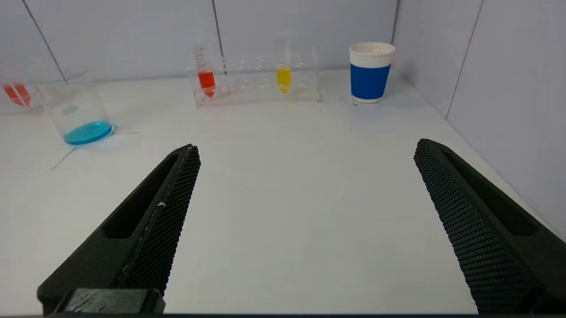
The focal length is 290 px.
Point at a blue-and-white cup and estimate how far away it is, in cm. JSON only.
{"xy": [372, 54], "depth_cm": 46.7}
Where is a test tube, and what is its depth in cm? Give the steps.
Pixel: (201, 50)
Opposite edges: (199, 44), (210, 97)
Span in the image = sqrt((210 - 199)^2 + (97 - 44)^2) = 54 px
Real span ≈ 9.8 cm
Depth = focal length * real span / span in the image = 290 * 9.8 / 54 = 52.6 cm
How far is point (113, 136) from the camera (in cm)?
47.8
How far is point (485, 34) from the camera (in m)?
0.363
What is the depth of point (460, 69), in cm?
41.8
